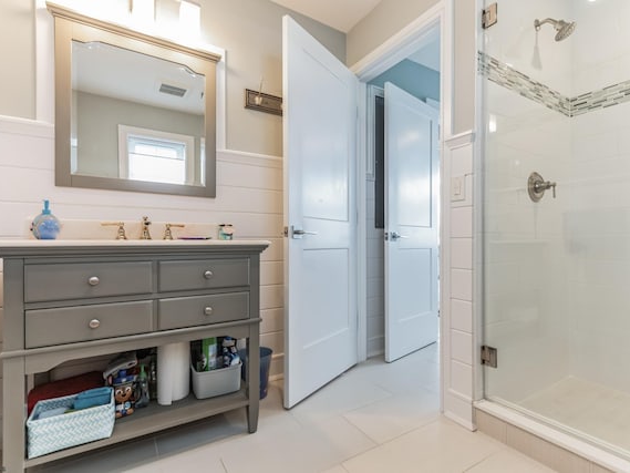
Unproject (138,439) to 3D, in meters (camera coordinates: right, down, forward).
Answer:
(-0.77, 0.89, 1.49)

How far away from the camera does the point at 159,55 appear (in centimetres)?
178

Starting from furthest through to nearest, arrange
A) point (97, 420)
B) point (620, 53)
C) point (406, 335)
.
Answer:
point (406, 335)
point (620, 53)
point (97, 420)

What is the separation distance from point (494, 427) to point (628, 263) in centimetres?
126

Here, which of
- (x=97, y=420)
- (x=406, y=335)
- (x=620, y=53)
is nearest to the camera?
(x=97, y=420)

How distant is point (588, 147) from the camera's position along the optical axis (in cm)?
193

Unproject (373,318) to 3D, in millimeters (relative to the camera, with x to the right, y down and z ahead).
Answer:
(461, 637, 2553)

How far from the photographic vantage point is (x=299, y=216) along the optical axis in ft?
5.90

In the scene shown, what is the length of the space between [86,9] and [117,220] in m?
0.99

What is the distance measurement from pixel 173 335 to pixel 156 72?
1.36 m

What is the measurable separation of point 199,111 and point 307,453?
178 cm

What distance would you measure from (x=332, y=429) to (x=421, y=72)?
2786 millimetres

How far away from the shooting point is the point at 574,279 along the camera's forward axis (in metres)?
1.99

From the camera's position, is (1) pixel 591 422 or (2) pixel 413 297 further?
(2) pixel 413 297

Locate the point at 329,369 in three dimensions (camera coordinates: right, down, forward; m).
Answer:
(0.09, 0.82, 2.04)

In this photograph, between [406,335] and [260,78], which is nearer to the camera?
[260,78]

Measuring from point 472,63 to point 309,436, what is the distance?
74.9 inches

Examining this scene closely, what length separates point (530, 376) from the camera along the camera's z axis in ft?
5.72

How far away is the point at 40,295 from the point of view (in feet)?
3.74

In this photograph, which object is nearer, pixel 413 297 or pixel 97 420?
pixel 97 420

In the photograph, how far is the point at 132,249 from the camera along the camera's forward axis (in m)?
1.26

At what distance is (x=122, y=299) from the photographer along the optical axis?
1.26 m

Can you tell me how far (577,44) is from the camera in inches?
76.4
